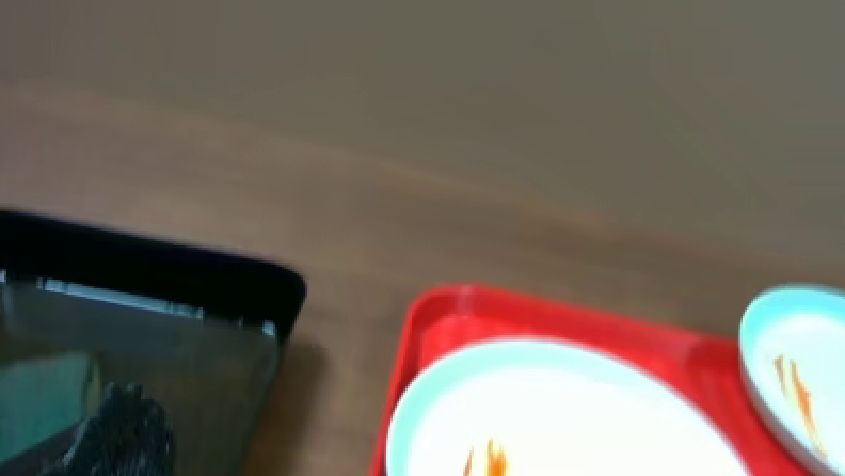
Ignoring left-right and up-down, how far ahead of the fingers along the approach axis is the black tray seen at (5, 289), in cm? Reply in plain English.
Around 23.0 cm to go.
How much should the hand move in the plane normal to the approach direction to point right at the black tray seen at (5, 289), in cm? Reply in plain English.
Go 27.0 cm to the left and 13.6 cm down.
